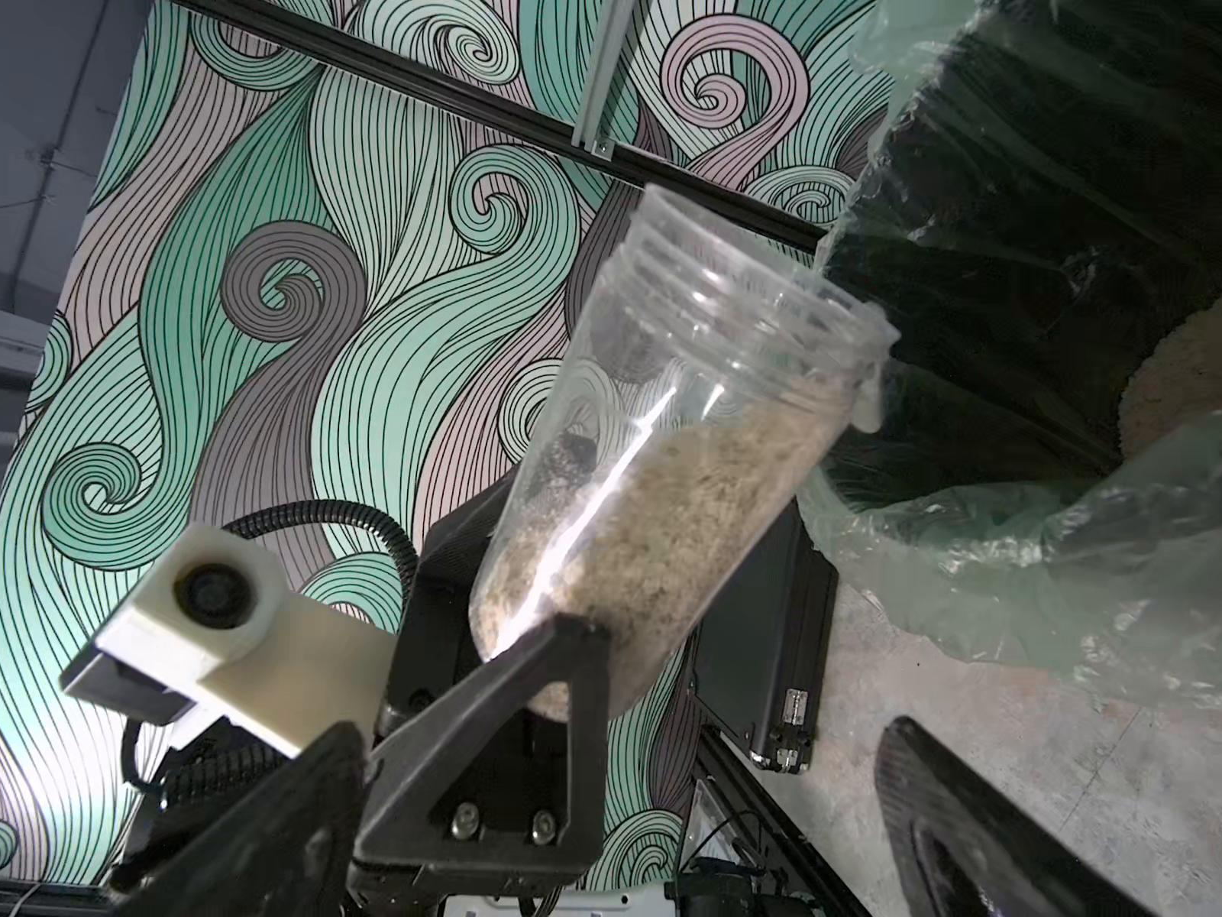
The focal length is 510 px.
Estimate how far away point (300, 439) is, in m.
0.670
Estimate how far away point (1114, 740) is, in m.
0.298
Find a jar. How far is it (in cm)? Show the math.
Pixel: (725, 358)
Edges: (593, 619), (784, 256)
Apparent size = sqrt((784 - 593)^2 + (619 - 256)^2) = 410 px
Real size: about 8.4 cm
Distance = focal length * real size / apparent size = 510 * 8.4 / 410 = 10.4 cm
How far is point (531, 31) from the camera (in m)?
0.602
